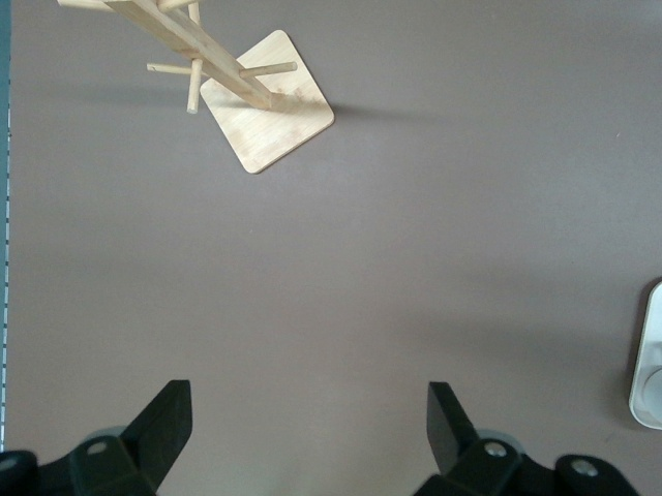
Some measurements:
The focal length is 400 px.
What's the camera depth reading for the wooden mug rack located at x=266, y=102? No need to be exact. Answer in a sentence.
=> The range from the camera to the wooden mug rack located at x=266, y=102 is 59 centimetres.
